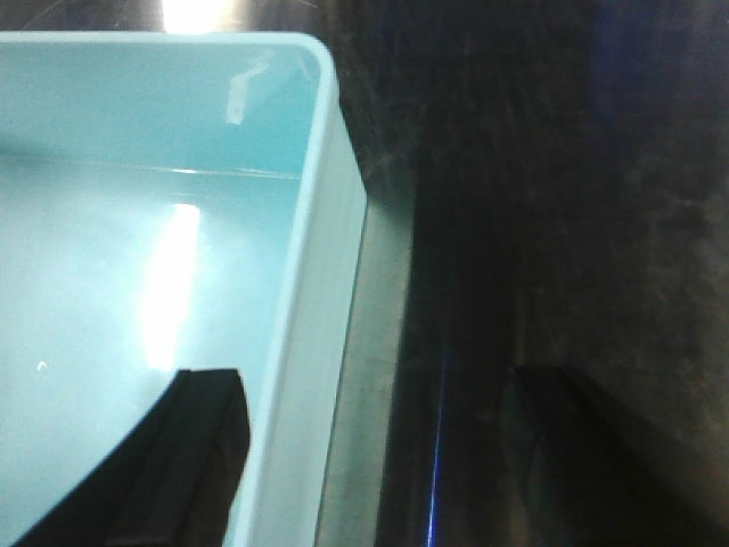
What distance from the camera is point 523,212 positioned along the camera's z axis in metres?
0.251

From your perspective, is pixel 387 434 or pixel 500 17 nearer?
pixel 387 434

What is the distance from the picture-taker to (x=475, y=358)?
0.239m

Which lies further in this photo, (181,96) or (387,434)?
(387,434)

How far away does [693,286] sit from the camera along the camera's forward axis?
0.757 ft

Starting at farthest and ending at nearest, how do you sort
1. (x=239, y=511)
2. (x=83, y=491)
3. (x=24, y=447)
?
(x=24, y=447)
(x=239, y=511)
(x=83, y=491)

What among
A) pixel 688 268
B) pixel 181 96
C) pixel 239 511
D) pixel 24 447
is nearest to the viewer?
pixel 239 511

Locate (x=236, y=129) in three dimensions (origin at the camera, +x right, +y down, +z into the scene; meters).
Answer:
(-0.052, -0.052, 0.232)

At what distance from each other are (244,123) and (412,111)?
0.088 m

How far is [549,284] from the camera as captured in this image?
241mm

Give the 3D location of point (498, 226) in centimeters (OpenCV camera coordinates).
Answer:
(6.0, -1.3, 25.2)

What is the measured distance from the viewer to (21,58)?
0.203 metres

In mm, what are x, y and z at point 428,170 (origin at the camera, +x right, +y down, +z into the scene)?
(30, -40, 265)

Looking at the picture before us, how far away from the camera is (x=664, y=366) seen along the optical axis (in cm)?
22.5

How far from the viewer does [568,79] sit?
265mm

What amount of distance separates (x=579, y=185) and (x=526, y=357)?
0.080 meters

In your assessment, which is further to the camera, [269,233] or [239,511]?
[269,233]

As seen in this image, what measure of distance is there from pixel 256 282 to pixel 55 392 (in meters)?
0.107

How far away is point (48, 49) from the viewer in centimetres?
19.5

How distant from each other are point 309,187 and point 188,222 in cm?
13.2

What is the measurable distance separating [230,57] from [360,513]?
182mm

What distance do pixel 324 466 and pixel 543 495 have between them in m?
0.167

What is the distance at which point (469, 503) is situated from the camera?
8.89 inches
